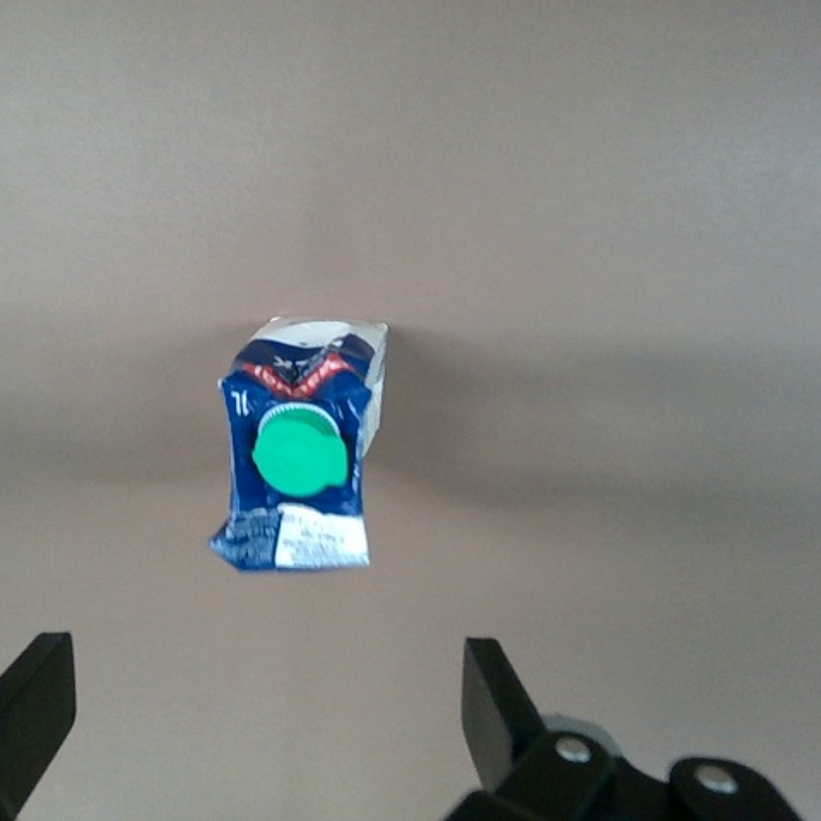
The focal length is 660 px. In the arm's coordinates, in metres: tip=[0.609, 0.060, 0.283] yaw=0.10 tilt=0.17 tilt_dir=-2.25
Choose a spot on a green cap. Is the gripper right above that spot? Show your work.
Green cap: at (301, 457)
Spot straight below the gripper: (316, 516)
Gap right in the picture ≈ -0.005 m
Gap up in the picture ≈ 0.024 m
Picture right, in the arm's axes = (cos(yaw), sin(yaw)) = (cos(0.10), sin(0.10)) = (0.995, 0.100)
Picture up, in the arm's axes = (-sin(yaw), cos(yaw)) = (-0.100, 0.995)
Move = gap right * picture right + gap up * picture up = -0.005 * (0.995, 0.100) + 0.024 * (-0.100, 0.995) = (-0.007, 0.023) m
New position = tip + move = (0.609, 0.060) + (-0.007, 0.023) = (0.602, 0.083) m
Distance to move = sqrt((-0.007)^2 + 0.023^2) = 0.024 m
Lined up (within 0.02 m)? 0.024 >= 0.02, so no
